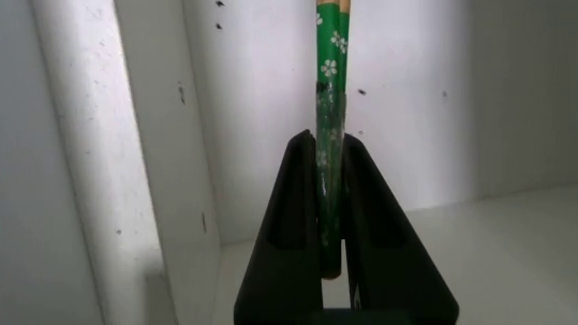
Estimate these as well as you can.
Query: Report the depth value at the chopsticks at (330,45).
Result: ~9.5 cm
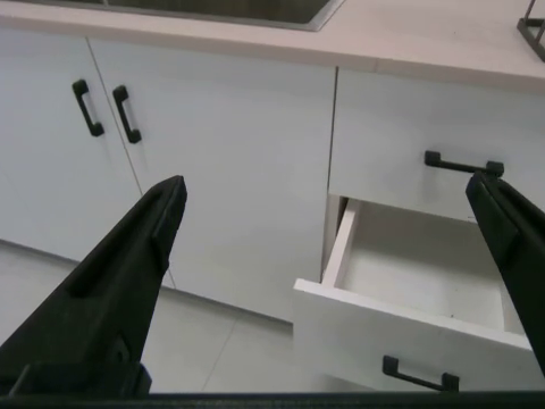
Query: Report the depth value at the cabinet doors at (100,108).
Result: ~65.9 cm
